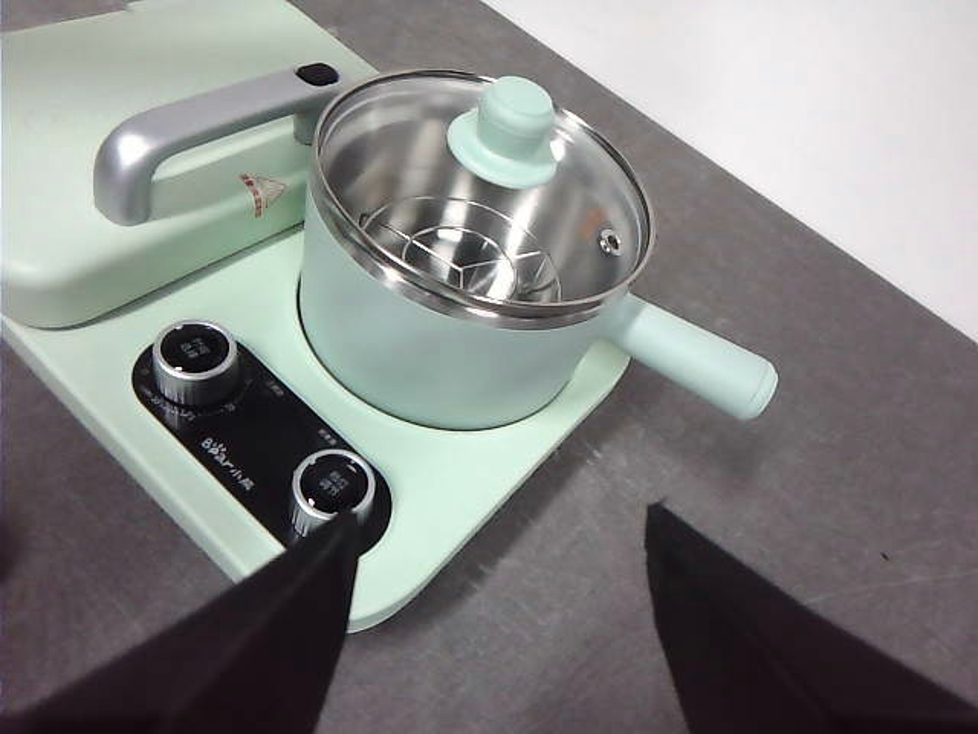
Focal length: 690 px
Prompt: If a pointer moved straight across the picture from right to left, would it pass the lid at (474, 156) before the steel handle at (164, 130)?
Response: Yes

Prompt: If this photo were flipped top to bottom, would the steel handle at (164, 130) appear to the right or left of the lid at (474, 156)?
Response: Left

